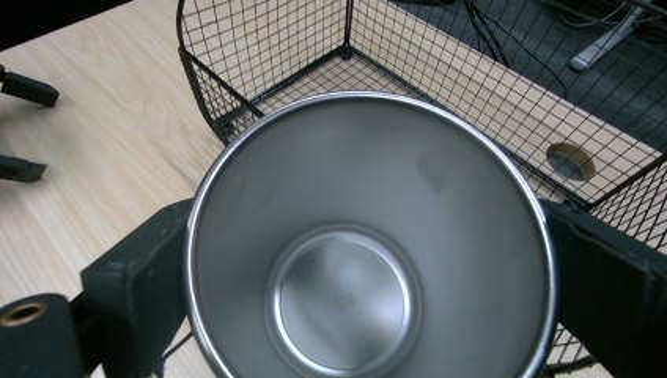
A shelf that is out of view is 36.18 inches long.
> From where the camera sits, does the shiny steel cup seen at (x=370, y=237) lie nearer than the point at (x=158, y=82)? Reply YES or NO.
YES.
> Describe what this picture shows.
A gripper with dark fingers holds an empty metal cup above a light wood surface, with a black wire basket behind it.
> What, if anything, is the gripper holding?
The gripper is holding a round, empty metal cup between its fingers.
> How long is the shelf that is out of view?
The shelf is 36.18 inches long.
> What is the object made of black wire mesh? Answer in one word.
Basket
